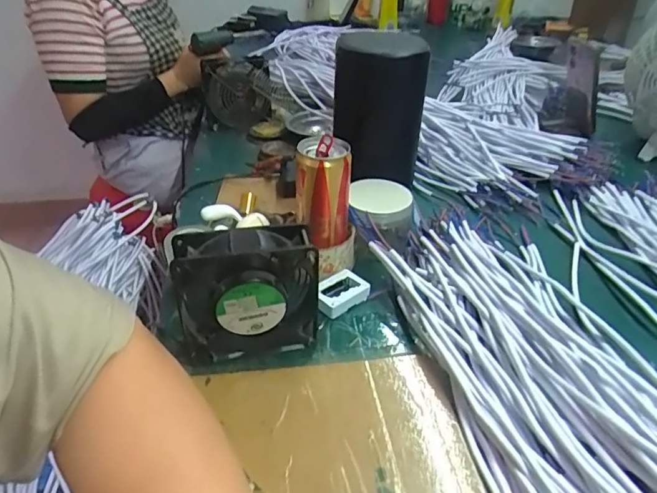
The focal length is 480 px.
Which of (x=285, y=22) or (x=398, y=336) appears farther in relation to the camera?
(x=285, y=22)

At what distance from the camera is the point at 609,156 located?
2.322 ft

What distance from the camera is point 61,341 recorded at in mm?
286

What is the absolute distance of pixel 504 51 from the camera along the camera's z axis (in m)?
1.052

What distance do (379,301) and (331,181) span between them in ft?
0.447

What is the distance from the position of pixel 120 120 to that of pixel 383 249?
34.36 inches

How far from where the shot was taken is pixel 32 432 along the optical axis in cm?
28.0

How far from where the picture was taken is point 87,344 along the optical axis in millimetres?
296

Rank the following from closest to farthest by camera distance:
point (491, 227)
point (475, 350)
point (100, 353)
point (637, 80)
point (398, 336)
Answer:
point (100, 353), point (475, 350), point (398, 336), point (491, 227), point (637, 80)

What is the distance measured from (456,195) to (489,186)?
4.6 cm

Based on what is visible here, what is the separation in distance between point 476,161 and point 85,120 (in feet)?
2.803

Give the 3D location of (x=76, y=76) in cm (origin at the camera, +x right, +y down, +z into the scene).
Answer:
(-51.3, -34.6, 97.5)

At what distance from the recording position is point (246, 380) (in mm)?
427

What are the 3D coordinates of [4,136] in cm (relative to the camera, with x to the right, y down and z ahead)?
(-118.3, -39.9, 174.7)

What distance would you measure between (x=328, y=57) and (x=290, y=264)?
920mm

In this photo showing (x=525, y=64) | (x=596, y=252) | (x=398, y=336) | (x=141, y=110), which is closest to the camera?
(x=398, y=336)

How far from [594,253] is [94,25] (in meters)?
0.985

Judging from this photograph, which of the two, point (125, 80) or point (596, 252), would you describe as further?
point (125, 80)

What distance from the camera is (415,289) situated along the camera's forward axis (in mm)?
484

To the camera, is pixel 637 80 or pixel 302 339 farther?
pixel 637 80

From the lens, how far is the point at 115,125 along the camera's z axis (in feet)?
3.696

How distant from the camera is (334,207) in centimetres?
50.4

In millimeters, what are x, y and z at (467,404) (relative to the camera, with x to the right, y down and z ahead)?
(113, 129, 391)
